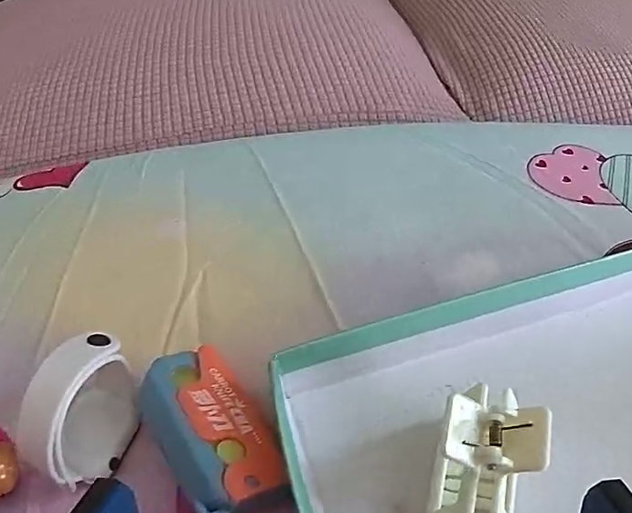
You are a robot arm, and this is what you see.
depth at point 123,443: 21 cm
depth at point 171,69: 44 cm
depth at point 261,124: 39 cm
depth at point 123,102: 41 cm
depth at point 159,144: 39 cm
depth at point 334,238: 28 cm
